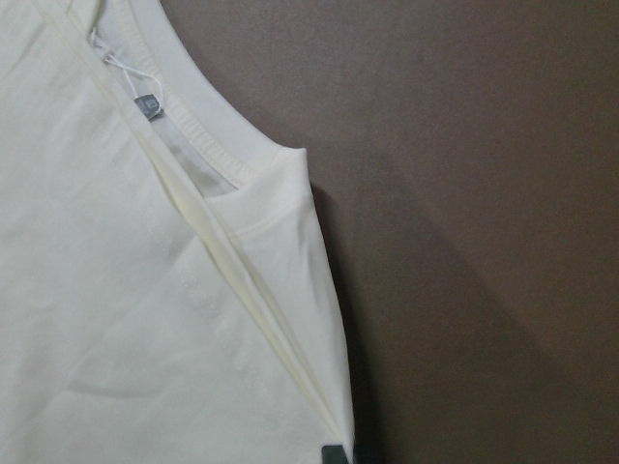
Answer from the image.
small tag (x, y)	column 150, row 104
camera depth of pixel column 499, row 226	7.7 inches
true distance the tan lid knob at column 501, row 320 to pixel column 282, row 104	tan lid knob not visible
